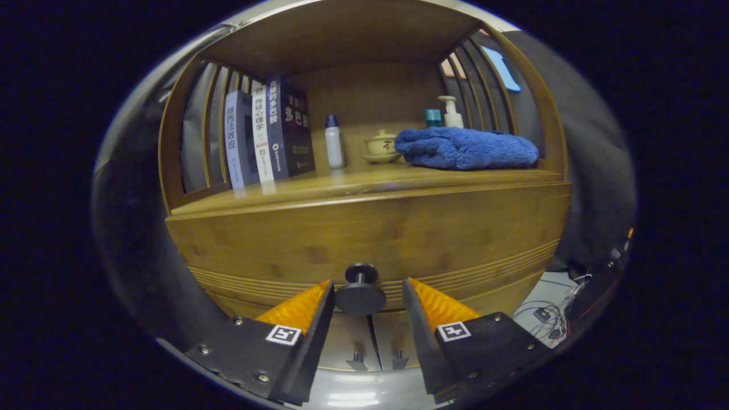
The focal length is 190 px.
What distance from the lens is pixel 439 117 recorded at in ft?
1.201

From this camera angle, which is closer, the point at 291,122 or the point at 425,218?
the point at 425,218

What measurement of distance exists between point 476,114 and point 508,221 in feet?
1.109

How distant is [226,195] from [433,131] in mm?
286

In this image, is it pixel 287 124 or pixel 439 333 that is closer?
pixel 439 333

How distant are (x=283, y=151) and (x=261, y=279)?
266mm

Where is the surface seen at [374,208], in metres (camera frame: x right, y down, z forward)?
(0.005, -0.004, 0.141)

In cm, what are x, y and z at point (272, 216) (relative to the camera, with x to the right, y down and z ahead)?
(-8.0, 0.4, 14.2)

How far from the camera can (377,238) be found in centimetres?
14.9

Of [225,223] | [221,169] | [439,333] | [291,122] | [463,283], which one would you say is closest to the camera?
[439,333]

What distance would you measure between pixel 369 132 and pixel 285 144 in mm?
233

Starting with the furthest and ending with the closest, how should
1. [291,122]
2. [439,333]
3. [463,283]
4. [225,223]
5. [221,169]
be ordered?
1. [291,122]
2. [221,169]
3. [463,283]
4. [225,223]
5. [439,333]

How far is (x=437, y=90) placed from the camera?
398 millimetres

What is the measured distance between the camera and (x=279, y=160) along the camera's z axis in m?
0.317

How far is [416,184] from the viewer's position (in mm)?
146

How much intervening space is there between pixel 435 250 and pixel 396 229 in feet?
0.143

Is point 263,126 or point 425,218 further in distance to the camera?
point 263,126

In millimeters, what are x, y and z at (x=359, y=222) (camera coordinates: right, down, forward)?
(-7, 8, 144)

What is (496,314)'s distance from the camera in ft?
0.211

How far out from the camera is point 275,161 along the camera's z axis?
317 mm

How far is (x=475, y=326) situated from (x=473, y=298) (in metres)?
0.142

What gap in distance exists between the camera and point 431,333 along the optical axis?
0.066 meters

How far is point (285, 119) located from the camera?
0.303 m
